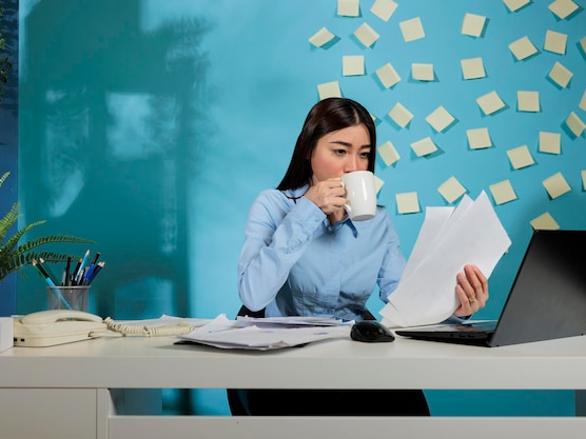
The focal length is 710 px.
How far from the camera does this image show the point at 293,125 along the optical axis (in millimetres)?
2371

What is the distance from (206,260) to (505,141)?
1.07 m

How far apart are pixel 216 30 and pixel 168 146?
425 millimetres

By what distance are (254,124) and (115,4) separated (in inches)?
24.7

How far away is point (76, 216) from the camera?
2.38 meters

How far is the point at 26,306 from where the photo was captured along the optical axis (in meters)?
2.39

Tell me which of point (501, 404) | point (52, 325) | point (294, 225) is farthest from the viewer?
point (501, 404)

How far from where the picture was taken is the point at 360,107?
178 cm

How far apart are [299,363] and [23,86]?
186cm

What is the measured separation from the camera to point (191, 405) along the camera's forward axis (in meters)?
2.34

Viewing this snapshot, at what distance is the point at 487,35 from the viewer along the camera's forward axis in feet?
7.80

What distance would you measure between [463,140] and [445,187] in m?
0.17

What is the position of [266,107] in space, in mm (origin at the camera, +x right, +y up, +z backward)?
(-90, 373, -2372)

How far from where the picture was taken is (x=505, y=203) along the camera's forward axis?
7.72 ft

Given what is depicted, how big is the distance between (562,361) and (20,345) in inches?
29.2

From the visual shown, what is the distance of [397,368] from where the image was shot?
2.94ft

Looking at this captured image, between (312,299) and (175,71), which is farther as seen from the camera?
(175,71)

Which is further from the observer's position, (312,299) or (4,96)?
(4,96)

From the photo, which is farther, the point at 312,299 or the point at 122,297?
the point at 122,297

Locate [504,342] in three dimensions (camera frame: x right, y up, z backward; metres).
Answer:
(0.31, -0.18, -1.04)

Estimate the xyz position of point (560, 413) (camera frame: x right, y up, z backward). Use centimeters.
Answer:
(87, -63, -233)

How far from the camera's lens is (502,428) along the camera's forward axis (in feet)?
2.89

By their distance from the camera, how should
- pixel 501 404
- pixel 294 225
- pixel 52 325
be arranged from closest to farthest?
1. pixel 52 325
2. pixel 294 225
3. pixel 501 404
